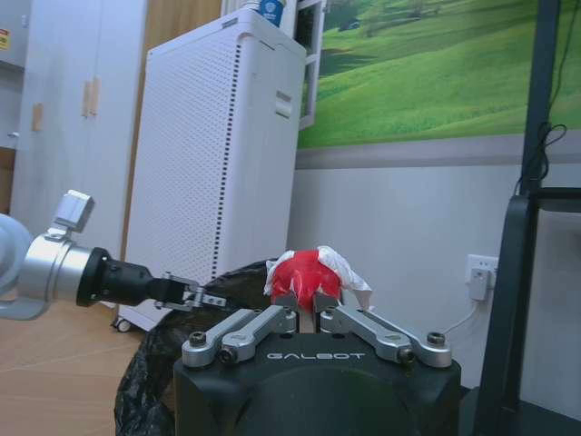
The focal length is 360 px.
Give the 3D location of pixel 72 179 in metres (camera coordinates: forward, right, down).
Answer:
(1.675, -1.014, -0.197)

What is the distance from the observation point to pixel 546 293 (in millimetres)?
889

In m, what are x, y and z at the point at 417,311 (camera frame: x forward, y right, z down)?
(1.096, 0.405, 0.279)

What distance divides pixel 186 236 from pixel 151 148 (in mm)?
396

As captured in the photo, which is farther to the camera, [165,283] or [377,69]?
[377,69]

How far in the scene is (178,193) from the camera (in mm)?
1128

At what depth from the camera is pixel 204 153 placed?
1051 millimetres

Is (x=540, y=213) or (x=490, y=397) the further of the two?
(x=540, y=213)

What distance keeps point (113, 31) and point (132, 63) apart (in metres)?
0.282

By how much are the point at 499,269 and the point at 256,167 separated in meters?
0.671

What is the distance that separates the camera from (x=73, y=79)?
1.747 meters

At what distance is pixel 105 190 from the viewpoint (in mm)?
1443

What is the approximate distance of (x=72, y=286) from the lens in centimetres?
38.8

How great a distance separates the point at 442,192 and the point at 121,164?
115.6 cm

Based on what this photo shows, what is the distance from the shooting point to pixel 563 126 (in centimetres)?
88.6

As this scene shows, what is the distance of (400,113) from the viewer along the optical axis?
1170 mm

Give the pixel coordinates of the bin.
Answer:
(150, 386)

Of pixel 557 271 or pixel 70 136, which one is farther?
pixel 70 136
